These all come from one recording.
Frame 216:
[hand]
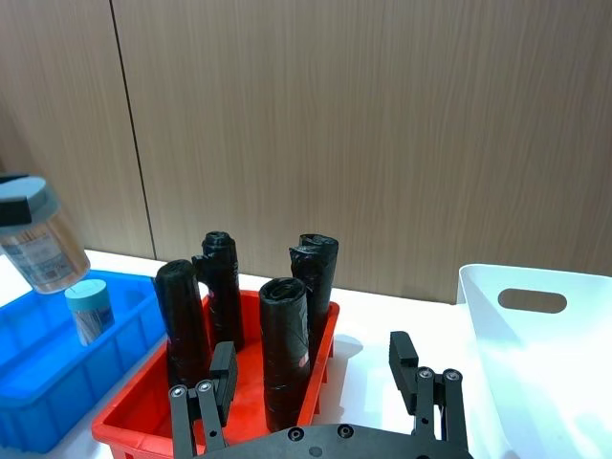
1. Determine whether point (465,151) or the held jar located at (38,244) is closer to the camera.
The held jar located at (38,244)
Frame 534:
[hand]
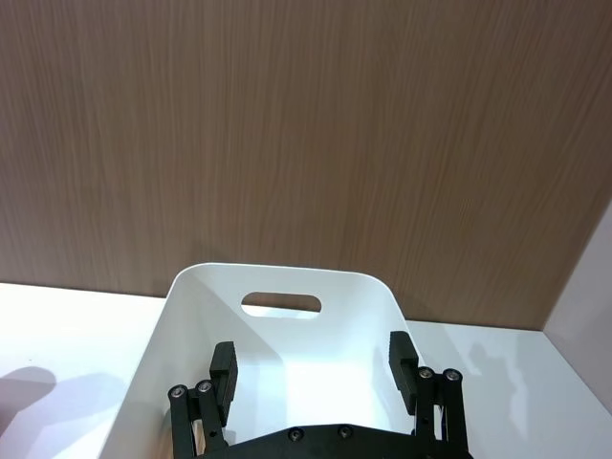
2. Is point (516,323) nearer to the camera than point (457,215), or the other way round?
Point (457,215)
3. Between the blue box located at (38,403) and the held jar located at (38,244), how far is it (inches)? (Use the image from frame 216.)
6.5 in
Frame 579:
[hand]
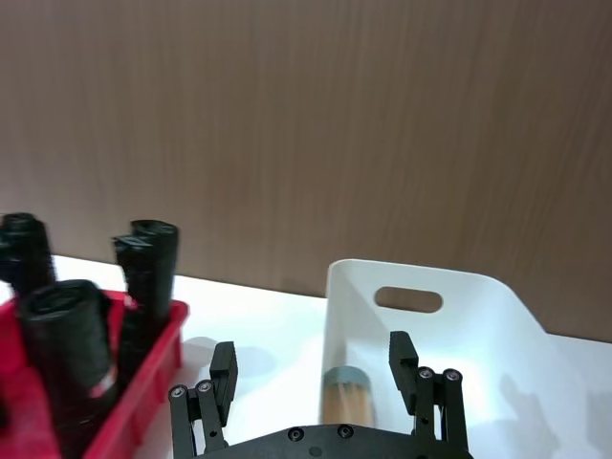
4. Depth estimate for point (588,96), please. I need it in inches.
15.6 in
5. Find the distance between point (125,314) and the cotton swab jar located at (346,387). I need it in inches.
8.6 in
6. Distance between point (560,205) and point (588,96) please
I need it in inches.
4.8 in
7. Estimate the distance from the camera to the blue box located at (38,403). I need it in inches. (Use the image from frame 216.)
13.4 in
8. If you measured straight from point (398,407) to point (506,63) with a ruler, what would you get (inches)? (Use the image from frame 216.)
17.0 in
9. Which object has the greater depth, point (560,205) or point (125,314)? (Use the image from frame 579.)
Point (560,205)
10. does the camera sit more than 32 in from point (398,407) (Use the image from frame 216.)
Nope
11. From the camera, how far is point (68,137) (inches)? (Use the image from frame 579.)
20.4 in
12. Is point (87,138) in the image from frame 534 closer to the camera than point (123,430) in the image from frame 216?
Nope
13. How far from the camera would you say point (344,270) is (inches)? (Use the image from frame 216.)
25.3 in
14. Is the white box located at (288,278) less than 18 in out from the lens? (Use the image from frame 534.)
Yep
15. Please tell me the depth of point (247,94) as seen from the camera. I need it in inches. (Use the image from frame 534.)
14.3 in
